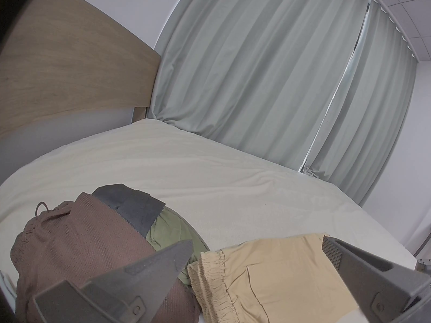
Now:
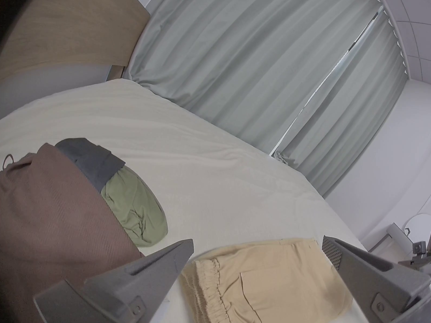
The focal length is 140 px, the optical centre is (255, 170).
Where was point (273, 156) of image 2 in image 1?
[302, 171]
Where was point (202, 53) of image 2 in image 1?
[217, 84]
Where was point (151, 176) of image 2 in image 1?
[191, 214]
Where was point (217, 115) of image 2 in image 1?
[242, 141]
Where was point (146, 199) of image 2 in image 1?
[191, 238]
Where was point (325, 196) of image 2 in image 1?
[361, 204]
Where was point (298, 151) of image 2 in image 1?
[326, 162]
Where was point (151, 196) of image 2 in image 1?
[195, 235]
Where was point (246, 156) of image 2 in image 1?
[277, 177]
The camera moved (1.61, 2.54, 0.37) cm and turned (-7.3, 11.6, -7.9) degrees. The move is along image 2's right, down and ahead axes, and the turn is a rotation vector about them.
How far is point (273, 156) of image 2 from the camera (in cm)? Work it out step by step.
In image 1: (302, 171)
Lens distortion: small
With the camera's turn undone = (302, 171) rotated by (7.3, -11.6, 7.9) degrees = (273, 158)
Shift in y = 158 - 156 = 2 px, too small to triangulate
Depth: about 146.9 cm
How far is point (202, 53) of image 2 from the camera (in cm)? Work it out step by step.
In image 1: (217, 84)
Lens distortion: too large to triangulate
Depth: about 74.7 cm
